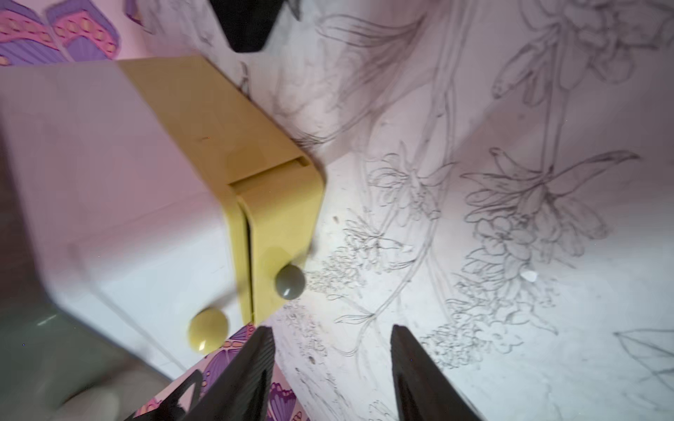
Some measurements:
Is there a grey knob in this image? Write 1 for yes and 0 for no.

1

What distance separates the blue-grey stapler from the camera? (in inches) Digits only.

Can't see any blue-grey stapler.

